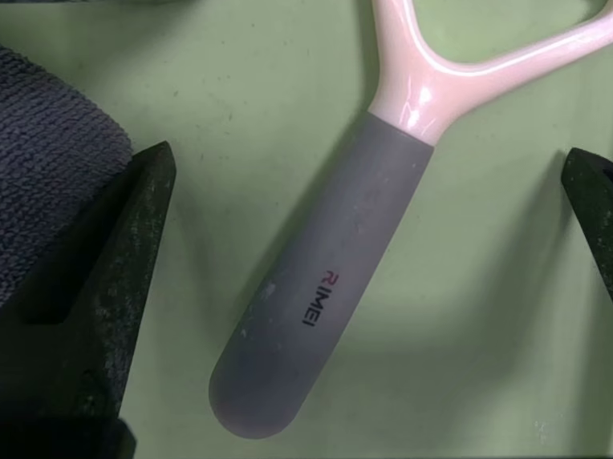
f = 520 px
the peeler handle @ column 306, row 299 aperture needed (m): 0.021
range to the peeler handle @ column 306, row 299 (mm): 115
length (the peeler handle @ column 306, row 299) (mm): 83
